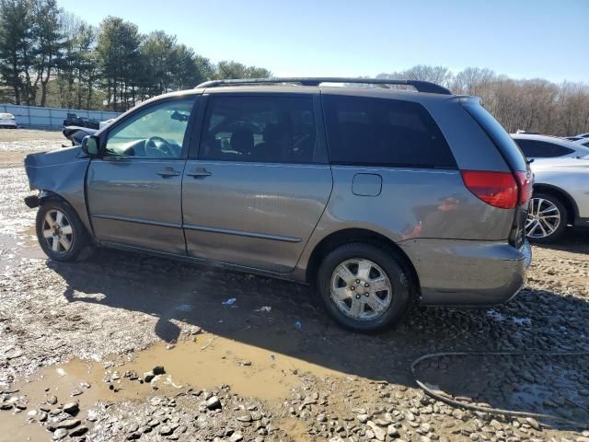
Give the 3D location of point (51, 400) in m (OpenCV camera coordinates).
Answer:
(-1.45, 1.07, 2.70)

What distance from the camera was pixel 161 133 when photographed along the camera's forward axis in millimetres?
4375

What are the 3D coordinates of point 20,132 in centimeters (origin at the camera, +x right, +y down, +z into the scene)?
(-1827, -593, 3020)

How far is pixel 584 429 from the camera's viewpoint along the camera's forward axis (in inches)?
102

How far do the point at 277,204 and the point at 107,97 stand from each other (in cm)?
5798

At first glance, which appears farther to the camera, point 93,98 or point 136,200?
point 93,98

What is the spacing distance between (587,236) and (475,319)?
4.70m

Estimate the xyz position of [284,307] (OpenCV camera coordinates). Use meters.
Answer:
(-0.09, 0.78, 4.09)

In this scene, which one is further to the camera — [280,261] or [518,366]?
[280,261]

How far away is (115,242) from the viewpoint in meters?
4.66

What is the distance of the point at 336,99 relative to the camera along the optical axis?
368cm

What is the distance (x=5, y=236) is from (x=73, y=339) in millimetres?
3393

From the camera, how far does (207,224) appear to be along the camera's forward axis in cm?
402

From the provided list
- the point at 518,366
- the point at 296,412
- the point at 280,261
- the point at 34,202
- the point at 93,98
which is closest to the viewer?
the point at 296,412

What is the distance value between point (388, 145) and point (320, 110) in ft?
2.12

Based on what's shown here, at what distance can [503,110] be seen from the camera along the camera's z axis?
2552 inches

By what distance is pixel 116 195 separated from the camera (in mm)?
4445

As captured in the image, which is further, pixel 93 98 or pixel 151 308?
pixel 93 98

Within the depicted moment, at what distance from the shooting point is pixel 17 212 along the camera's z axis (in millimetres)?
7371

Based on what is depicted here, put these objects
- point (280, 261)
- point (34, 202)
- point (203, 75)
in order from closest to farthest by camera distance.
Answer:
point (280, 261), point (34, 202), point (203, 75)

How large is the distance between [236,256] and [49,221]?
2396mm

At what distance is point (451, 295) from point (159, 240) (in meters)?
2.67

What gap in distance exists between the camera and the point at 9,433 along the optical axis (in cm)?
244
